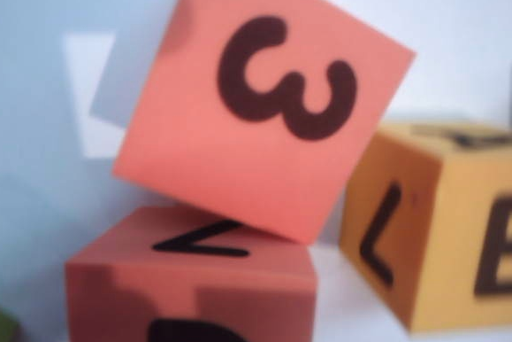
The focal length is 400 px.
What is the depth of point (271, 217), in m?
0.095
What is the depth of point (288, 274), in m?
0.078
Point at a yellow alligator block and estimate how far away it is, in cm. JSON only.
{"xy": [426, 230], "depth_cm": 10.5}
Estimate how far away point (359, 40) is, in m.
0.085
